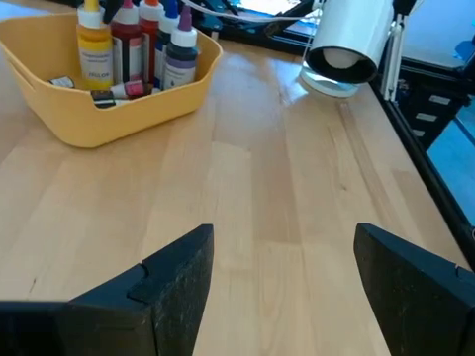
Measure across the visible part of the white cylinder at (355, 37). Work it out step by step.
Real span: about 9.7 cm
Edges: (319, 26), (384, 47)
Span in pixels = sqrt((384 - 319)^2 + (47 - 26)^2) = 68 px
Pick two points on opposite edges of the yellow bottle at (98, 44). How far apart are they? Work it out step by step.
Real span: about 3.4 cm
Edges: (78, 46), (111, 43)
Span in pixels = sqrt((111 - 78)^2 + (46 - 43)^2) = 33 px
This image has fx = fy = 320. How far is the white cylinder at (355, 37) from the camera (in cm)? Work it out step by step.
Depth = focal length * real span / span in pixels = 320 * 9.7 / 68 = 45.6 cm
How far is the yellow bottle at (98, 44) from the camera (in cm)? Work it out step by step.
Depth = focal length * real span / span in pixels = 320 * 3.4 / 33 = 33.0 cm
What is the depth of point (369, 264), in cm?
9.2
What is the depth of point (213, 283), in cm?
24.8
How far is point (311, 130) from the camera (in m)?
0.44
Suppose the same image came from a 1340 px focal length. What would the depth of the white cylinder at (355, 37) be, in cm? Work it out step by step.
Depth = focal length * real span / span in pixels = 1340 * 9.7 / 68 = 191.1 cm
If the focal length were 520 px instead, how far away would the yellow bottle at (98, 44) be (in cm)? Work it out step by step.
Depth = focal length * real span / span in pixels = 520 * 3.4 / 33 = 53.6 cm
